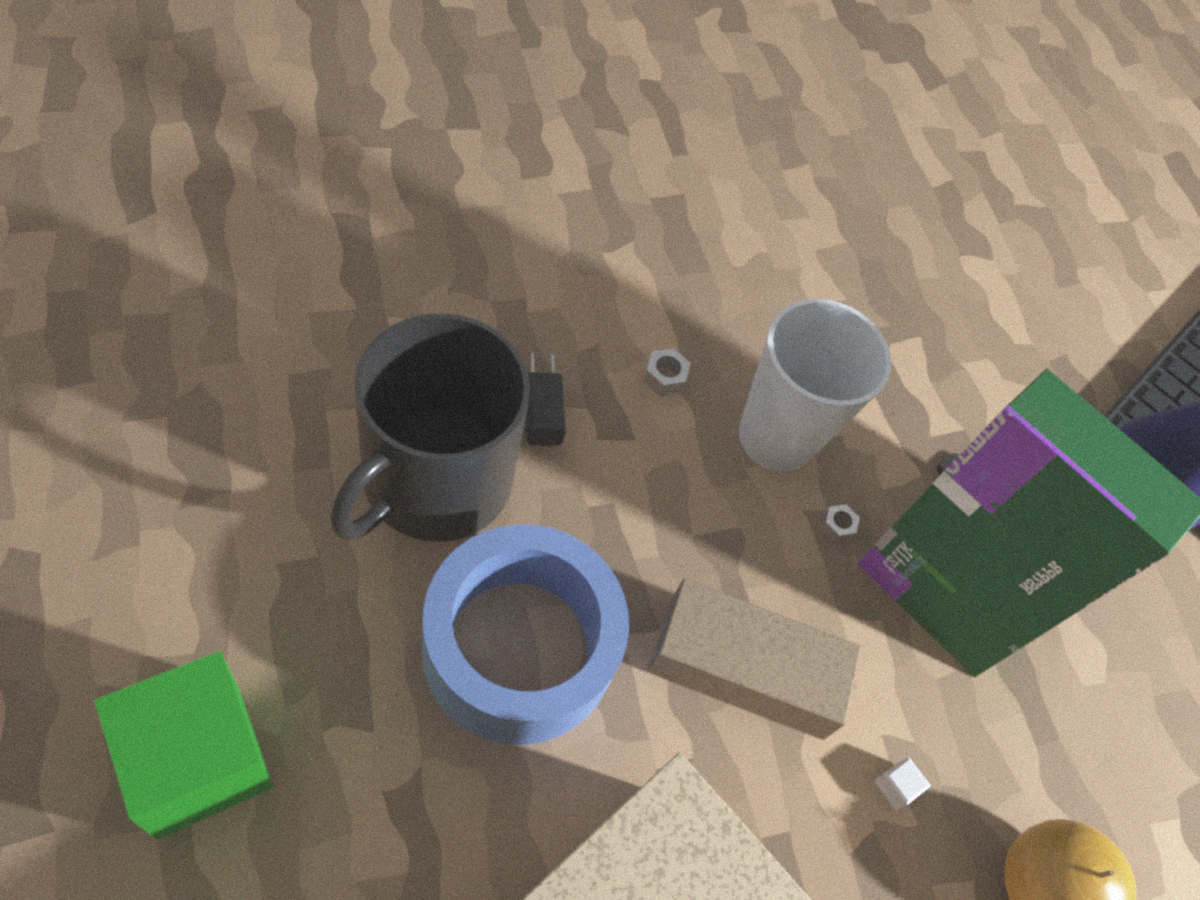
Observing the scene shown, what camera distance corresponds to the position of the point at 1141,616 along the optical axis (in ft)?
2.110

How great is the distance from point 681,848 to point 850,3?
0.734 meters

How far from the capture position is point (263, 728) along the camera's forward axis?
1.735 ft

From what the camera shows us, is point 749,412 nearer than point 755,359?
Yes

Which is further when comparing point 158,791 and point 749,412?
point 749,412

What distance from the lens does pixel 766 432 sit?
619 mm

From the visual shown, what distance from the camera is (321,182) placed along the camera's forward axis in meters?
0.708

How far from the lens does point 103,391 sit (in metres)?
0.606

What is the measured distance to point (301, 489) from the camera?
0.596m

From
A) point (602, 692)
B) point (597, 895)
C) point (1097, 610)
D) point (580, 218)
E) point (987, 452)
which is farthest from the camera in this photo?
point (580, 218)

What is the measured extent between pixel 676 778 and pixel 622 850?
0.040 metres

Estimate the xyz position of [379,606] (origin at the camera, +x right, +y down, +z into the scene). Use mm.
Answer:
(-121, 86, 570)

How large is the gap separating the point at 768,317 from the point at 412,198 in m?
0.257

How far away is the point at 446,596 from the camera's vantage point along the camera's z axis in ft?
1.732

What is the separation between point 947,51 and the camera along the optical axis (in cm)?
88.5

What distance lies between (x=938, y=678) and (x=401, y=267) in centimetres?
42.0

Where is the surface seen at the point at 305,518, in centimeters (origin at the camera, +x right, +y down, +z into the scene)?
(-16.6, 3.9, 58.8)
